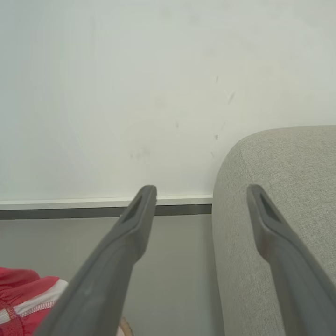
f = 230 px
Given 0.6 meters, is the spot at pixel column 318, row 65 nearer the camera than that?
yep
Given 0.28 meters, is the spot at pixel column 144, row 53 nearer the camera than that?
nope
Given 0.2 meters, is the spot at pixel column 44, row 270 nearer the camera than that?
nope
Given 1 meter, is the spot at pixel column 77, row 171 nearer the camera than that?
yep
Given 0.4 meters, is the spot at pixel column 202, row 188 nearer the camera than that?
nope
